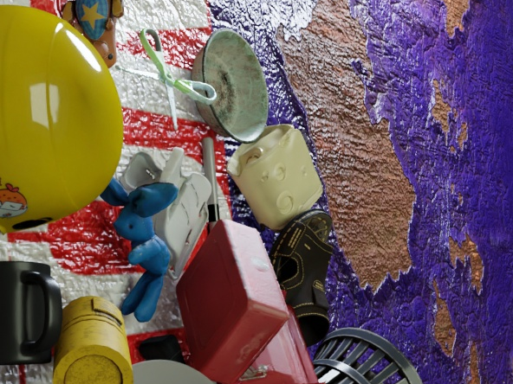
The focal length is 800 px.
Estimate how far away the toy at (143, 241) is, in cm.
85.8
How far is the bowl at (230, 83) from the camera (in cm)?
107.8
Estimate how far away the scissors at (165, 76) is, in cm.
94.4
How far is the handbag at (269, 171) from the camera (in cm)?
110.7
